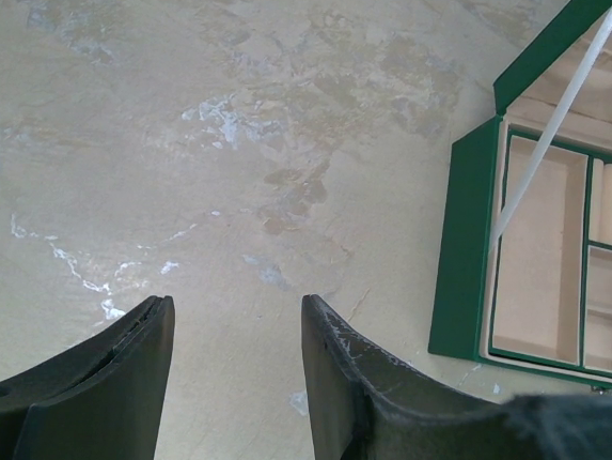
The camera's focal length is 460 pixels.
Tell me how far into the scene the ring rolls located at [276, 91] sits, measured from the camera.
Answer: No ring rolls in view, so I can't say.
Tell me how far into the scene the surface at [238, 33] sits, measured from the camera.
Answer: approximately 14.3 inches
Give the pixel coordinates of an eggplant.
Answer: No eggplant in view, so I can't say.
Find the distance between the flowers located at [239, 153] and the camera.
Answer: I can't spot any flowers.
